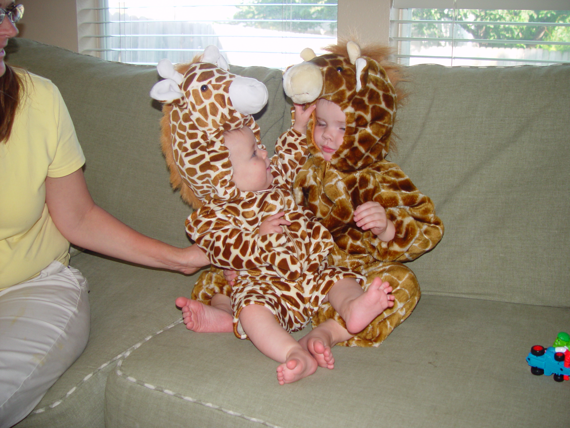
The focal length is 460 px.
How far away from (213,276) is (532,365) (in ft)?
2.87

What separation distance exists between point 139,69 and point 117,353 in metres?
1.04

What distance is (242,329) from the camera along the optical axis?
1.19 m

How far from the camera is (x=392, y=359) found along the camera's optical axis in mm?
1079

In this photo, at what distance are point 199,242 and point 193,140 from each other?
28 centimetres

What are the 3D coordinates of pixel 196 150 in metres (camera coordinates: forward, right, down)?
(1.20, -0.23, -0.16)

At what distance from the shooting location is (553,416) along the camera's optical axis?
884 millimetres

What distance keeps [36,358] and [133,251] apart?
1.36 ft

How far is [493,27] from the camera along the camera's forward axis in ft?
6.91

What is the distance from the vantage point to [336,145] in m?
1.27

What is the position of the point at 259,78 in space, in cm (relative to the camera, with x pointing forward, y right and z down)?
(153, -9, -45)

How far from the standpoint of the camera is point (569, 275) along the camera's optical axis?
1.24m

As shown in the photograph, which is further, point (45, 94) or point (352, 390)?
point (45, 94)

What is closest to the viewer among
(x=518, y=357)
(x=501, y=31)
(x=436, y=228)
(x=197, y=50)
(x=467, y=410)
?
(x=467, y=410)

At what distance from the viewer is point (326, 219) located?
1.35 m

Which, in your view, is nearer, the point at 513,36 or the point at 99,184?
the point at 99,184

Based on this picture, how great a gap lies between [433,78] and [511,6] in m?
0.93

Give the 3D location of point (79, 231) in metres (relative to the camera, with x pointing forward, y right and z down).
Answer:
(1.33, -0.60, 0.05)

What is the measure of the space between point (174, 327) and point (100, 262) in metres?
0.54

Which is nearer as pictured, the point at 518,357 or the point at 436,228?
the point at 518,357

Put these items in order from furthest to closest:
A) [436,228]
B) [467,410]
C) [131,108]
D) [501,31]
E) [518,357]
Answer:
[501,31], [131,108], [436,228], [518,357], [467,410]

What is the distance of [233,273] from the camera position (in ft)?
4.44

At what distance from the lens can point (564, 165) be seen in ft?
4.06
